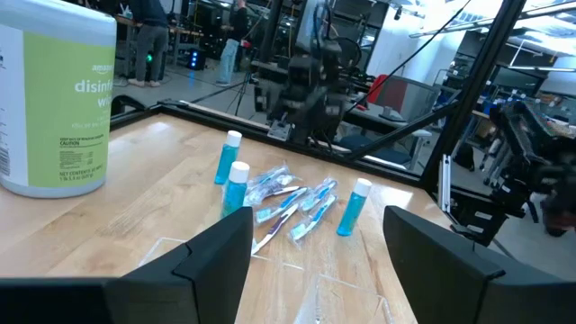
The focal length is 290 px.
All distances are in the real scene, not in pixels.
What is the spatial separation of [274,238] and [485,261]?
1.158ft

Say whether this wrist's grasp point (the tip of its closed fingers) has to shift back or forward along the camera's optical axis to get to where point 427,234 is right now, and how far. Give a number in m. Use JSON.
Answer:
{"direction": "back", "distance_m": 0.030}

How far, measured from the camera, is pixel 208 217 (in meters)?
0.403

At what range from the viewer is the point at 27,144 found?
313 mm

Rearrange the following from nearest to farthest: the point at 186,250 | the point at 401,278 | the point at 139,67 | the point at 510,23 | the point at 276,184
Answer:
the point at 186,250 → the point at 401,278 → the point at 276,184 → the point at 510,23 → the point at 139,67

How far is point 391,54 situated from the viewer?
4.788 m

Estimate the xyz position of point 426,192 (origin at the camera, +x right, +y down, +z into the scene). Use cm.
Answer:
(35.7, 7.2, 76.4)

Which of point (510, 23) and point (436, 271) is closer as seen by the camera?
point (436, 271)

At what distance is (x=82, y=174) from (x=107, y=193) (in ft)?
0.149

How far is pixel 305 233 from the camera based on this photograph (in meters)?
0.427

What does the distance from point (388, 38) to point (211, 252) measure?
5337 millimetres

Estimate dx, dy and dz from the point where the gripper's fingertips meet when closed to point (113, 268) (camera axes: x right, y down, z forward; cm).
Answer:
(-18.3, 8.3, 17.4)

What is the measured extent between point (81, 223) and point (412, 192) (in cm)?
68.1

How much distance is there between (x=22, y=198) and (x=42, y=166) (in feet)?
0.160

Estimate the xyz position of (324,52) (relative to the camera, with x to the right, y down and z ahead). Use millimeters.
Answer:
(67, -221, 573)

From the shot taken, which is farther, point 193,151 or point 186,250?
point 193,151

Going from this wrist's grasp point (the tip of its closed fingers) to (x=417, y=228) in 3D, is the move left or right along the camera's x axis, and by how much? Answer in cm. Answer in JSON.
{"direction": "right", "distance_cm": 2.7}

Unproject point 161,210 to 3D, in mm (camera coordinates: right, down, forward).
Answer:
(-172, 60, 389)

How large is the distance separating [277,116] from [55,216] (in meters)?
0.381

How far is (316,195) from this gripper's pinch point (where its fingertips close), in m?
0.429

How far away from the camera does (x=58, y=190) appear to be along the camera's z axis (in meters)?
0.344

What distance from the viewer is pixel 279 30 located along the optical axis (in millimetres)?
1310

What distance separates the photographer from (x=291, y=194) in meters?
0.513

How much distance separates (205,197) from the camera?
17.58 inches

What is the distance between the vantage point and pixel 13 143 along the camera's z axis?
31.2 centimetres

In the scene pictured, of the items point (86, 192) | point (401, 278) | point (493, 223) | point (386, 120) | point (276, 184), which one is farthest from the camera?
point (386, 120)

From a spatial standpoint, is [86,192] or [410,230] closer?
[410,230]
